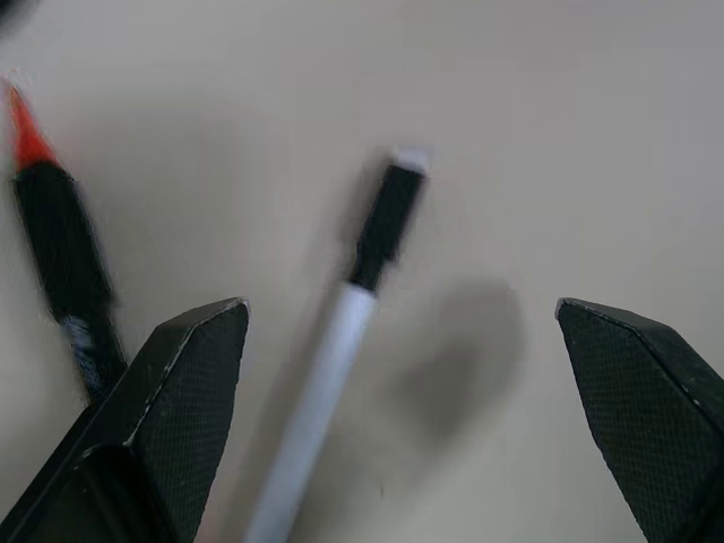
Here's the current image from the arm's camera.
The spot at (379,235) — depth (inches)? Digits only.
4.4
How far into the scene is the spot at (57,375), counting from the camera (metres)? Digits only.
0.108
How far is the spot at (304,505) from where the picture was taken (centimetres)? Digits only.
10.6
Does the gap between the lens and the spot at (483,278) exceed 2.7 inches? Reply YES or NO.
YES
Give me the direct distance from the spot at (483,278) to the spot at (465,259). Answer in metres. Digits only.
0.007
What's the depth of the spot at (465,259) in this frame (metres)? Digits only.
0.115
